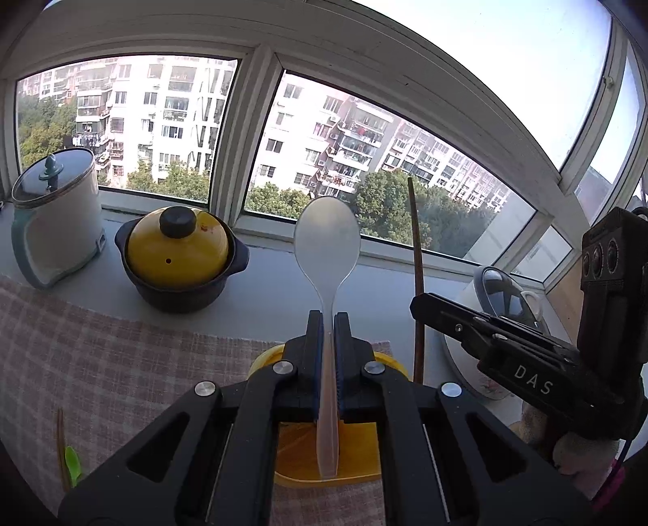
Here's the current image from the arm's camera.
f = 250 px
the translucent white plastic spoon at (x=327, y=242) distance from lens:
13.0cm
depth order the yellow-lidded dark clay pot at (x=178, y=259) vs the surface at (x=435, y=168) - farther:
The surface at (x=435, y=168)
farther of the surface at (x=258, y=77) and the surface at (x=508, y=202):
The surface at (x=508, y=202)
the surface at (x=384, y=374) depth:
7.4cm
straight-line distance the yellow-lidded dark clay pot at (x=178, y=259) to the translucent white plastic spoon at (x=327, y=242):
21.6cm
point-to-point distance the surface at (x=369, y=452)–the surface at (x=384, y=374):
19.4cm
